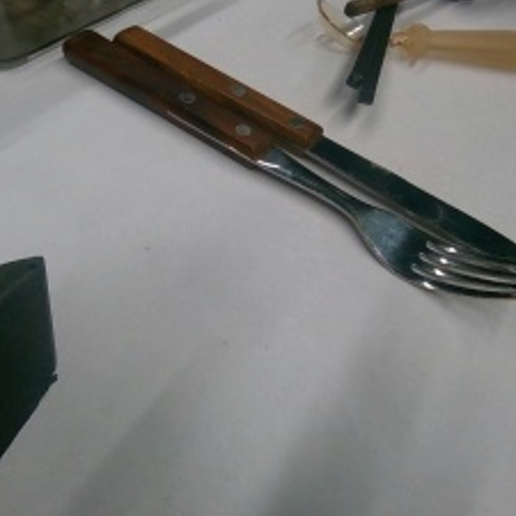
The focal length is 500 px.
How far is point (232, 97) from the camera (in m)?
0.19
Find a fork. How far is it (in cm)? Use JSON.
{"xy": [443, 267], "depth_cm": 16.4}
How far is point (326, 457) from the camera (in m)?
0.12
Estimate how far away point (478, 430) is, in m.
0.14
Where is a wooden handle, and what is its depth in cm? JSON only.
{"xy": [287, 124], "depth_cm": 18.9}
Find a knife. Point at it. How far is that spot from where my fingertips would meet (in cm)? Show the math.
Where the fingertips would meet: pixel (288, 274), depth ≈ 11.4 cm
Knife: pixel (436, 216), depth ≈ 17.5 cm
Forward = object depth - fingertip depth = 17.5 - 11.4 = 6.1 cm
Right of the fingertips ≈ 5.8 cm
Down from the fingertips ≈ -1.6 cm
Straight-line distance = sqrt(forward^2 + right^2 + down^2) = sqrt(6.1^2 + 5.8^2 + (-1.6)^2) = 8.6 cm
